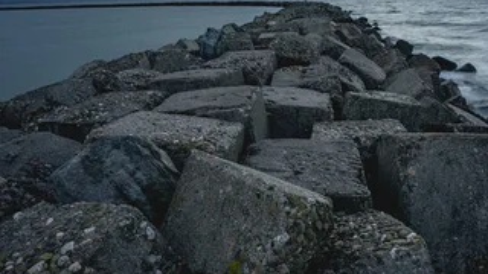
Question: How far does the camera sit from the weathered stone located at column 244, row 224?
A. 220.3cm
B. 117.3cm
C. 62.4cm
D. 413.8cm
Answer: D

